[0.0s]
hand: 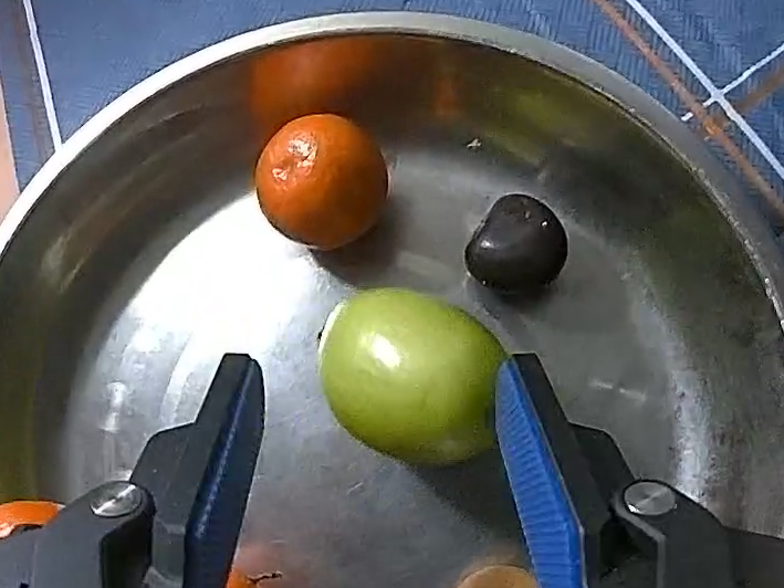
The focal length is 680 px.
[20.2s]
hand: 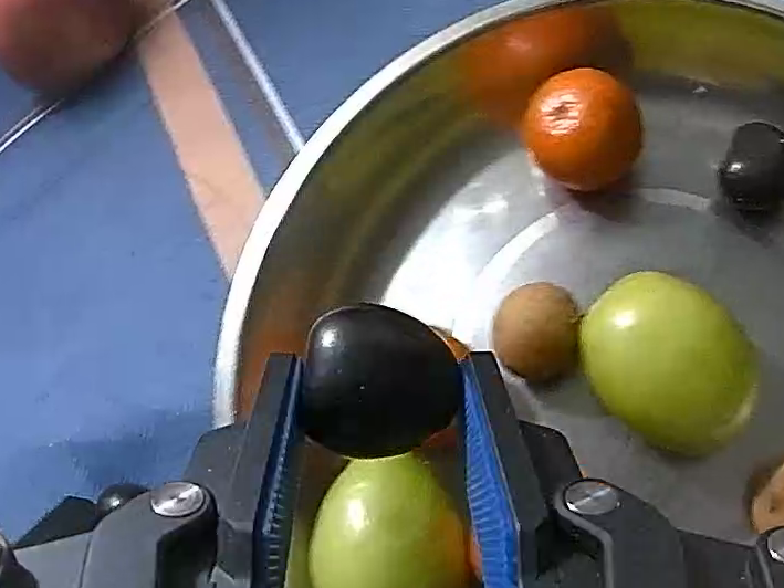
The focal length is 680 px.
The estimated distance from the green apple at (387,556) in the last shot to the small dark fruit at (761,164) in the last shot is 147 mm.
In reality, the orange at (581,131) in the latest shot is 38 mm wide.
